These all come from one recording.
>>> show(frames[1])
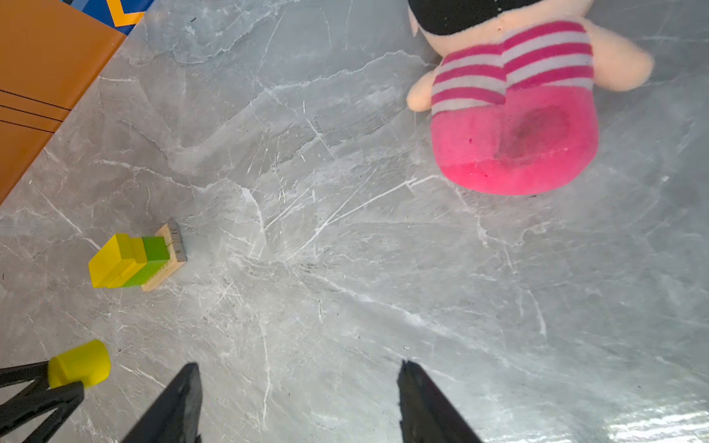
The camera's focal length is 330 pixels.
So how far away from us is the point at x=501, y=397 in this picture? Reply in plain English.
25.2 cm.

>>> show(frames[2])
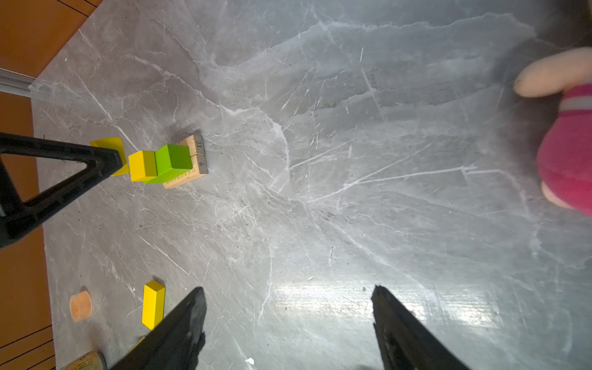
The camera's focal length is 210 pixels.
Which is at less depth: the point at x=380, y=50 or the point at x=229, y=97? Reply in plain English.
The point at x=380, y=50 is closest.

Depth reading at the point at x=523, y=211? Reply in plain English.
14.6 cm from the camera.

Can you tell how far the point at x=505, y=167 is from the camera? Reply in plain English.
It's about 15.0 cm away.

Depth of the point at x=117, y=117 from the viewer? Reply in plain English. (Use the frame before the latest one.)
Depth: 44.9 cm.

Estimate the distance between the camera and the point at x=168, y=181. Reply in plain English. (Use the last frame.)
It's roughly 28.8 cm from the lens.

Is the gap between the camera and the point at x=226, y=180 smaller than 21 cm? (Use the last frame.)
no

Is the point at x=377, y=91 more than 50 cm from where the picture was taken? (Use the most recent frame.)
no

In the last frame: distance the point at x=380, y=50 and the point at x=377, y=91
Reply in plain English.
They're about 3.4 cm apart.

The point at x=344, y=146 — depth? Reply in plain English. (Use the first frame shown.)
Estimated at 30.0 cm.

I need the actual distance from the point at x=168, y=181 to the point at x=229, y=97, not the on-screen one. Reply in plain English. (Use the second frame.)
approx 13.7 cm

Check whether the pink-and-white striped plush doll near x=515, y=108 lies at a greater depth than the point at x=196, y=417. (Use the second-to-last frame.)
yes

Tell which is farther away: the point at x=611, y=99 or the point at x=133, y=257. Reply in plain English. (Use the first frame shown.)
the point at x=133, y=257

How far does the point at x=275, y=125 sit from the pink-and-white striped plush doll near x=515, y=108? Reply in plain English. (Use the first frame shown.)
Roughly 22.4 cm.

